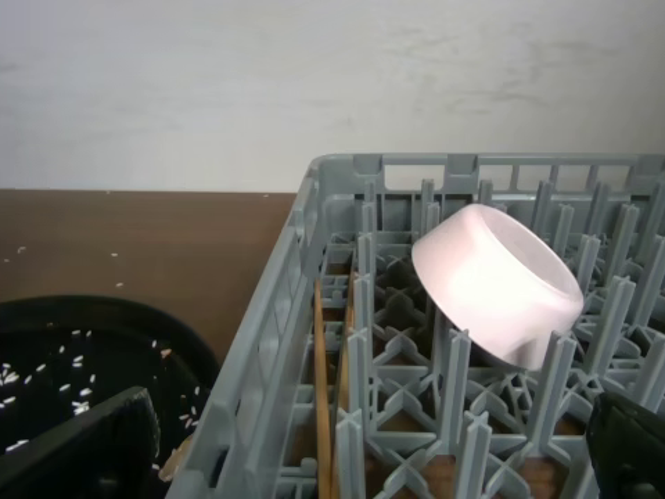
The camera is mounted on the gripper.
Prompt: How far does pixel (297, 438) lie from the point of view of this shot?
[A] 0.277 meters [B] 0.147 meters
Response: A

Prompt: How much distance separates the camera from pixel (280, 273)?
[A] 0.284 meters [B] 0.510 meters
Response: A

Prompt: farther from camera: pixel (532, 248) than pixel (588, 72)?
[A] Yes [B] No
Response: B

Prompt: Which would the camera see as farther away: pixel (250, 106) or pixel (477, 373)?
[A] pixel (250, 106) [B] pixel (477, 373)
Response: A

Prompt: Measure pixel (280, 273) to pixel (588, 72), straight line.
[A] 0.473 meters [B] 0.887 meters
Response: A

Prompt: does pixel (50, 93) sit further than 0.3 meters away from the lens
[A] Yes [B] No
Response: A

